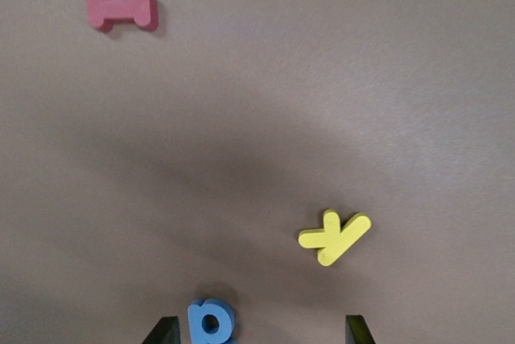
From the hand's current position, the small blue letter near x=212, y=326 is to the left.
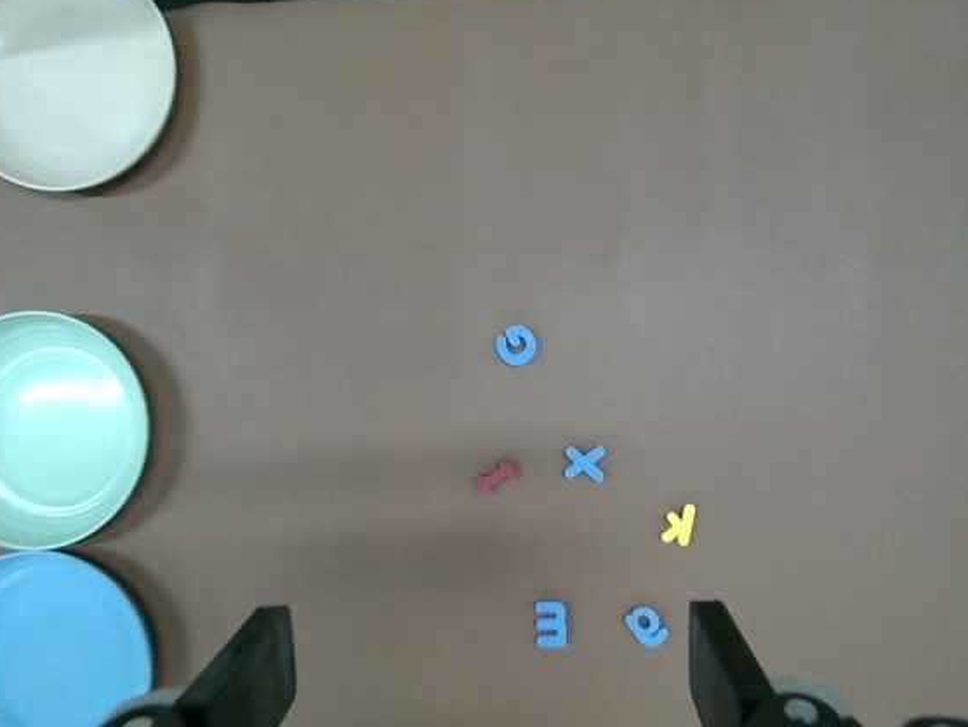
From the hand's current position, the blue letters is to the right.
